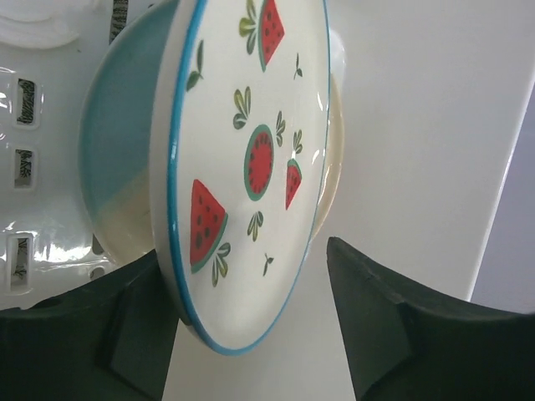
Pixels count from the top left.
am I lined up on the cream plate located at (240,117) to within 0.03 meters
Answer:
no
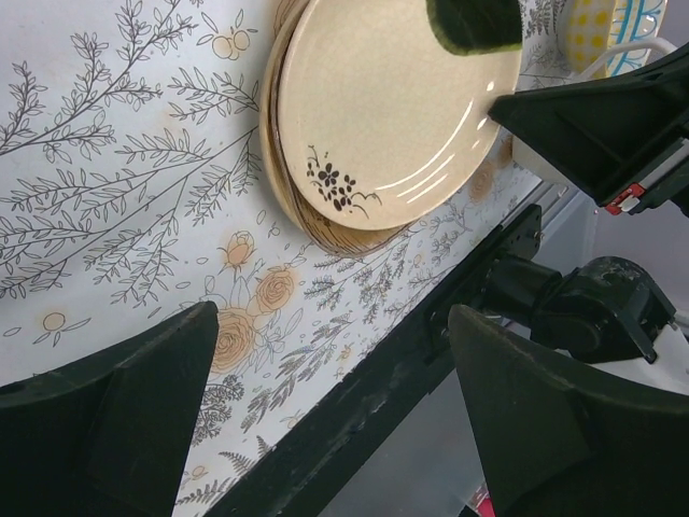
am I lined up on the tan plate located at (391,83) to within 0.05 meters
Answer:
yes
